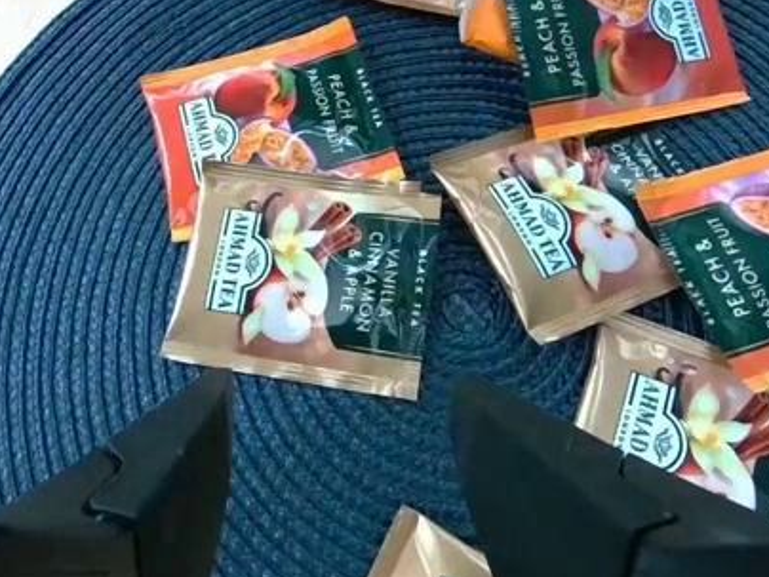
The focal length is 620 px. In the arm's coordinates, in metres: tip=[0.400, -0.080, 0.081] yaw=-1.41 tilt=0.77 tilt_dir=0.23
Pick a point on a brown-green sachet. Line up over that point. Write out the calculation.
Brown-green sachet: at (303, 282)
Going straight down, the gripper lands at: (352, 465)
Error right in the picture ~ -0.013 m
Error up in the picture ~ 0.053 m
Picture right, in the arm's axes = (cos(yaw), sin(yaw)) = (cos(-1.41), sin(-1.41)) = (0.160, -0.987)
Picture up, in the arm's axes = (-sin(yaw), cos(yaw)) = (0.987, 0.160)
Move = error right * picture right + error up * picture up = -0.013 * (0.160, -0.987) + 0.053 * (0.987, 0.160) = (0.050, 0.021) m
Target = tip + move = (0.400, -0.080) + (0.050, 0.021) = (0.450, -0.059) m
Length of the move = sqrt(0.050**2 + 0.021**2) = 0.054 m
Lined up to begin with (within 0.02 m)? 0.054 >= 0.02, so no
